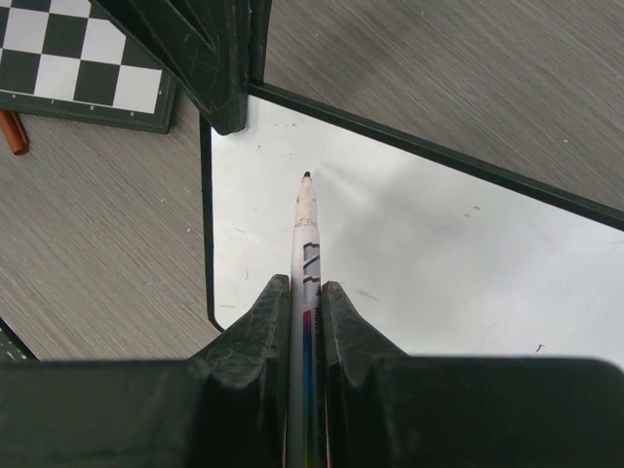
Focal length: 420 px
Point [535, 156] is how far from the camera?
Roughly 13.0 inches.
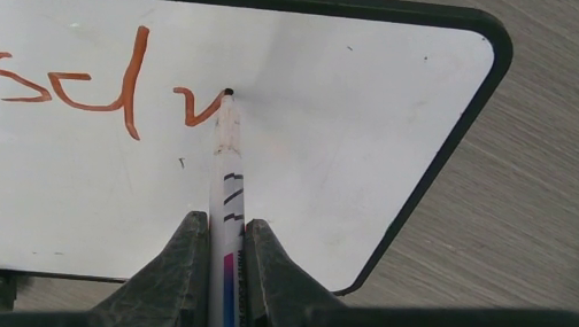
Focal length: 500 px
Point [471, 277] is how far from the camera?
Roughly 14.5 inches.
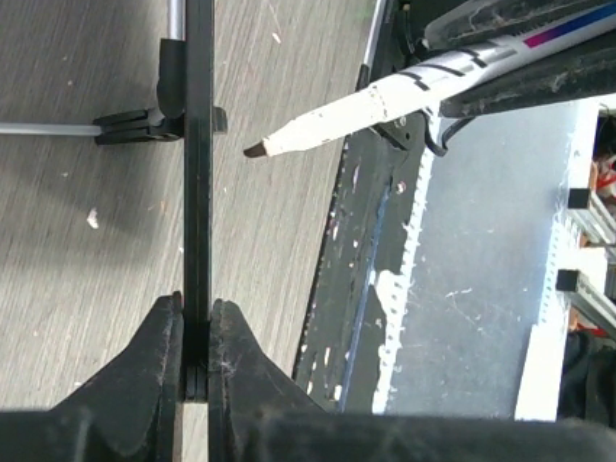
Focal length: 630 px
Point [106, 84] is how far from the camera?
Roughly 12.0 inches.
